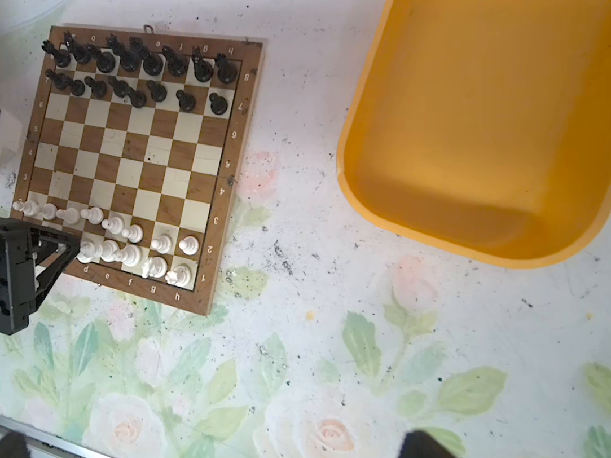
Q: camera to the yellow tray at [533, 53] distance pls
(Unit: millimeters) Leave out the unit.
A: 350
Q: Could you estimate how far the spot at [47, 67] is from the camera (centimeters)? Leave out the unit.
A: 36.0
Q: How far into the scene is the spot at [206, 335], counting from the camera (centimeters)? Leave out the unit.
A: 34.6
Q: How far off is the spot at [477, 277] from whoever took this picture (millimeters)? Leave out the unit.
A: 341
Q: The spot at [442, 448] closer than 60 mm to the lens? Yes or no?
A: No
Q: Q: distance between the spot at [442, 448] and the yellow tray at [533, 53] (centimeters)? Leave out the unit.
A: 34.2
